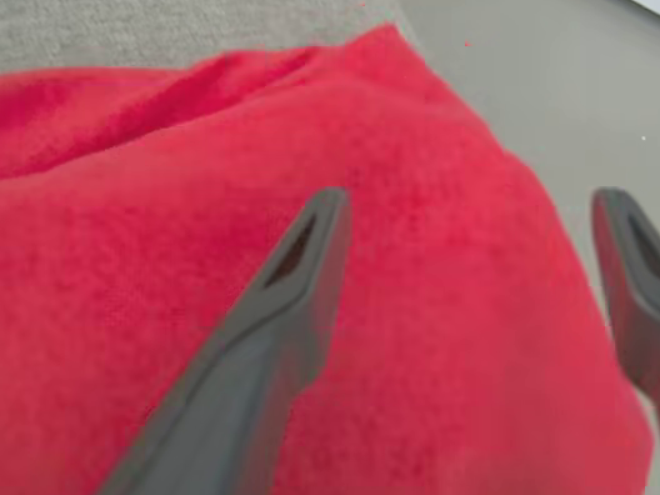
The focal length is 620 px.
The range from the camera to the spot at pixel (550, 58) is 68.1 cm.
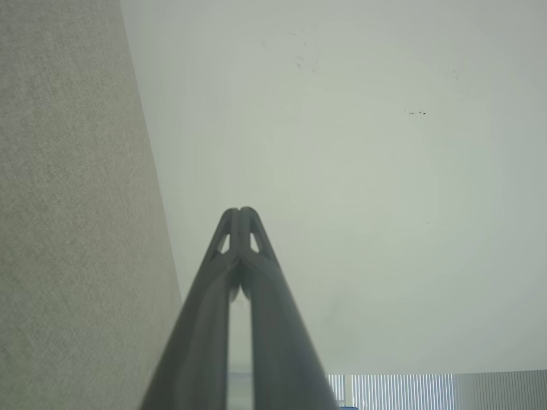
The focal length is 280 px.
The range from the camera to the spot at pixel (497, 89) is 56.0 cm.
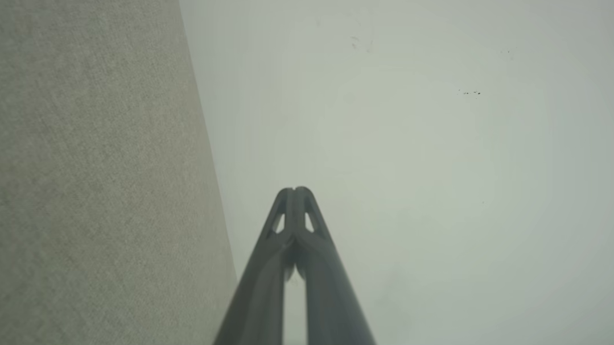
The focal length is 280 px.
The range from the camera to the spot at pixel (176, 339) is 29.4 cm.
